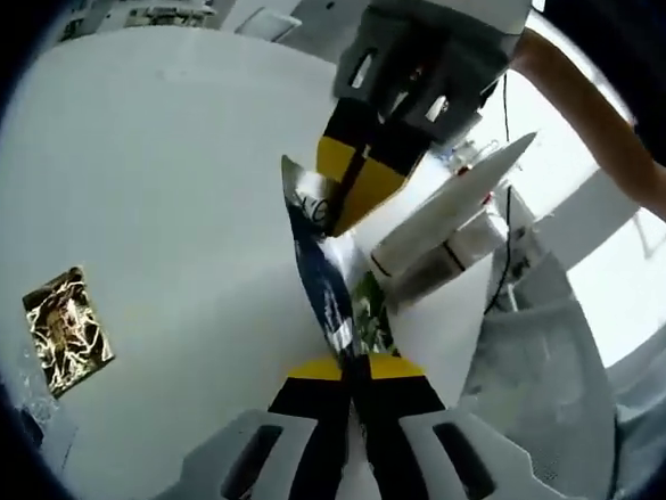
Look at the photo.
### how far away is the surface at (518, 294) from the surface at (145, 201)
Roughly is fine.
1570 millimeters.

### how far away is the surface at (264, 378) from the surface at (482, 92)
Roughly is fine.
193 millimeters.

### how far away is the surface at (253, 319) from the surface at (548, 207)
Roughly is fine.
2452 millimeters.

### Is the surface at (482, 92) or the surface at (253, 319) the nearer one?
The surface at (482, 92).

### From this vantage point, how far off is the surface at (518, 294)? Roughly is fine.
1083 millimeters.

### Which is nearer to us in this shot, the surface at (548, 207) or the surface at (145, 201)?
The surface at (145, 201).

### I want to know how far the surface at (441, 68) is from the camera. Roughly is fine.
81 millimeters.

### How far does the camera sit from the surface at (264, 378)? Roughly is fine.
127 millimeters.

